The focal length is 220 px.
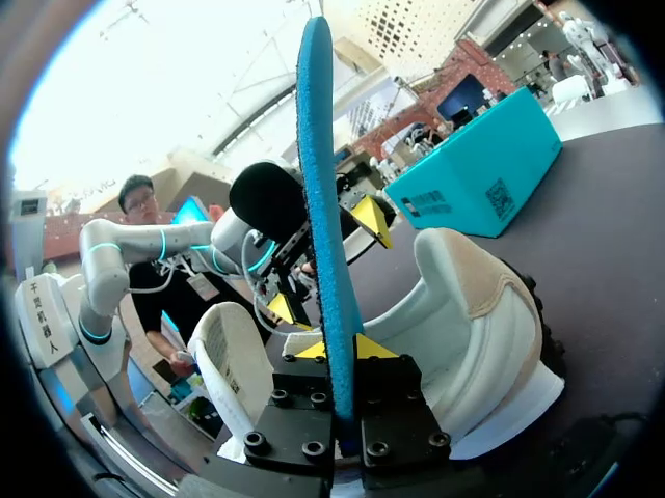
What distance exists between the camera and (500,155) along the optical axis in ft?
0.746

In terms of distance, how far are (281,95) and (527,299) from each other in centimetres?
804.4

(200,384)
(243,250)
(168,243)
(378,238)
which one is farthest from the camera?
(200,384)

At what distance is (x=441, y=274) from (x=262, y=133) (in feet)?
25.885

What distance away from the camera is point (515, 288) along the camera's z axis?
2.72 inches

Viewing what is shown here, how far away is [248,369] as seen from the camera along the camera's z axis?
0.105m

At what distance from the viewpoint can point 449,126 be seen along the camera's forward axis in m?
4.911

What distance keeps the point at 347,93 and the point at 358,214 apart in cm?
760.2

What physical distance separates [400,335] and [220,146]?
312.15 inches

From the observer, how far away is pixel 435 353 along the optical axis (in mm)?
133

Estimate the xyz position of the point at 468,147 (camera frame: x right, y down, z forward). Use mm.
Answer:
(153, -137, 225)

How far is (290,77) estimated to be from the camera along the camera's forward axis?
5.289 metres

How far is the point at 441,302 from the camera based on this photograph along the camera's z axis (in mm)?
118

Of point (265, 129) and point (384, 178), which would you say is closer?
point (384, 178)

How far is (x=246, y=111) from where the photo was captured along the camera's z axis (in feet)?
17.563

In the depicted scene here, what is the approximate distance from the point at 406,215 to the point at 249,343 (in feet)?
1.696

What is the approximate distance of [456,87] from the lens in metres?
4.262

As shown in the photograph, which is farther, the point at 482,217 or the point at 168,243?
the point at 168,243

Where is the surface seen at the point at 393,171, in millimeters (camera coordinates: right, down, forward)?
(1079, -1994, 4896)

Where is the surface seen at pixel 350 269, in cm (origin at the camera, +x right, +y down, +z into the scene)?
(0.9, 5.1, 78.6)

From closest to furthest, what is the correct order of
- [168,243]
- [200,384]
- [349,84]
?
[168,243] → [200,384] → [349,84]

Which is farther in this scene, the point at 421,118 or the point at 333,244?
the point at 421,118

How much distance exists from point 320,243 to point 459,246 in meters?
0.058
